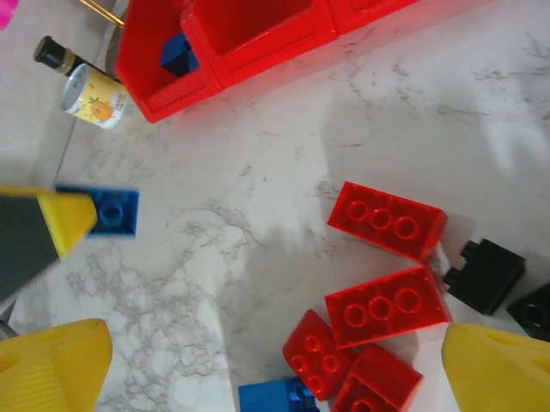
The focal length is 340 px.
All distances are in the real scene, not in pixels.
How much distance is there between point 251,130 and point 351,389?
0.764ft

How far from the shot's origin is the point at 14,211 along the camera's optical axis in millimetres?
161

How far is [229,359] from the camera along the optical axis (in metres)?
0.271

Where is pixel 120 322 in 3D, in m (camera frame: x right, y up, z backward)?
(-0.170, -0.126, -0.371)

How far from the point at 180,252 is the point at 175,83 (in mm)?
173

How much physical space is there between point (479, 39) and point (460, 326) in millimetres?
209

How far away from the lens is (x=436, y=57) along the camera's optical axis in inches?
9.12

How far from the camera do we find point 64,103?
0.484 meters

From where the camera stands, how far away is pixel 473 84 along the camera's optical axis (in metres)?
0.212

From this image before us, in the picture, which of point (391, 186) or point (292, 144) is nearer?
point (391, 186)

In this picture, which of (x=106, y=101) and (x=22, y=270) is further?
(x=106, y=101)

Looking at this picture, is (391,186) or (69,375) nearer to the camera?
(69,375)

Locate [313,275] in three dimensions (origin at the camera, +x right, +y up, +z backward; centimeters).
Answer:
(2.8, -4.8, -24.6)

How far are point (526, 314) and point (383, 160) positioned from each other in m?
0.124

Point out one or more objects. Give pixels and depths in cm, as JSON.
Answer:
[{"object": "black brick", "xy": [485, 275], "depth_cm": 15.6}]

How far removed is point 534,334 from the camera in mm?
148

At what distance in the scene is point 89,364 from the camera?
0.085 meters

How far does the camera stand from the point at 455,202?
20.1cm
